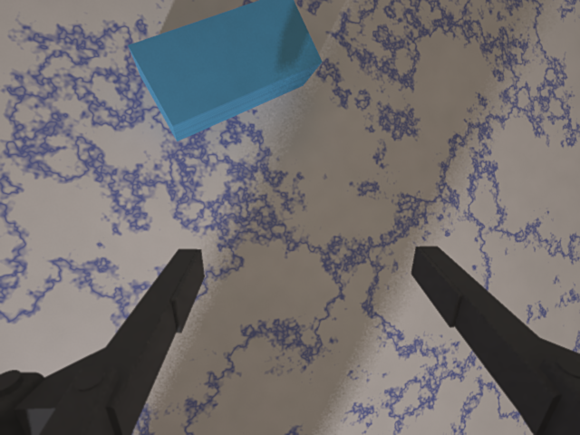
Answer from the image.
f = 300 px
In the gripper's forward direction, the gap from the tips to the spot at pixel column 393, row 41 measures 175mm.
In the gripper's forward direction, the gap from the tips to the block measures 91mm.
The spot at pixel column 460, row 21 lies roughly 273mm from the fingertips.
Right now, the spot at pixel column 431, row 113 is 204mm from the gripper tips.
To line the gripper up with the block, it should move 39mm to the left and 72mm up.
